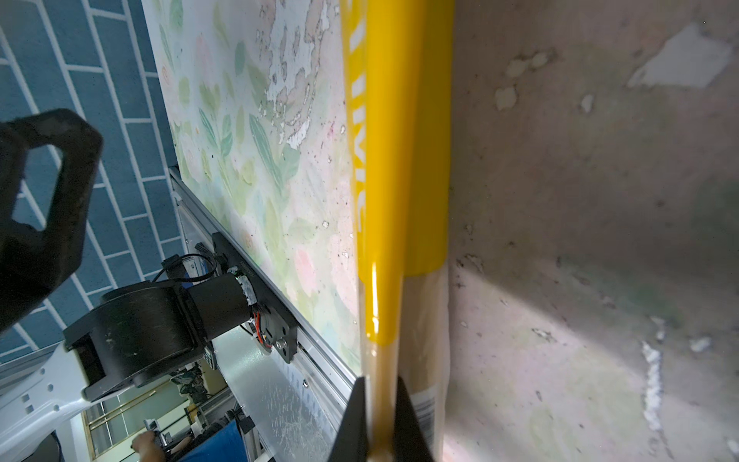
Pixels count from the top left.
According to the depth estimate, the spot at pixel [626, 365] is 92mm from the camera.
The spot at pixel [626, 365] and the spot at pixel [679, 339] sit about 18mm from each other.
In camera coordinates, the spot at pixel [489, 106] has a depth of 97mm.
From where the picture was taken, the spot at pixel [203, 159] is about 332mm away.
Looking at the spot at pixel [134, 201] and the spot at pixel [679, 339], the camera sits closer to the spot at pixel [679, 339].
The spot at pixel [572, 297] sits 97mm from the camera.
